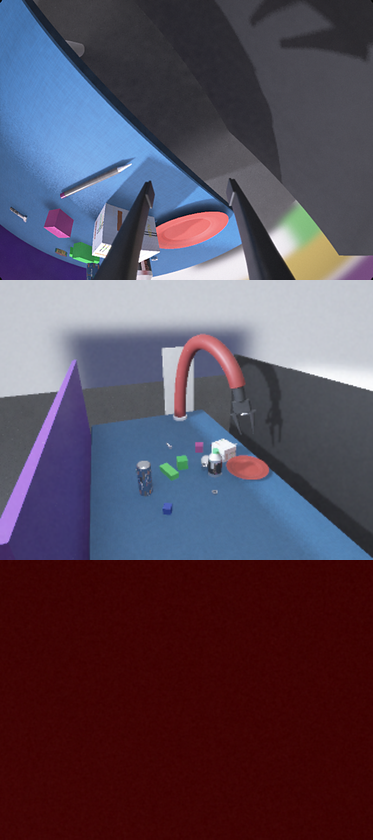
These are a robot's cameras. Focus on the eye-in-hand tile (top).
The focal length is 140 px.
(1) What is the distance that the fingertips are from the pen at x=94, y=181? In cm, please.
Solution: ~12 cm
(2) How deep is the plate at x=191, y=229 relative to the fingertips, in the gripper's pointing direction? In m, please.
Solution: ~0.07 m
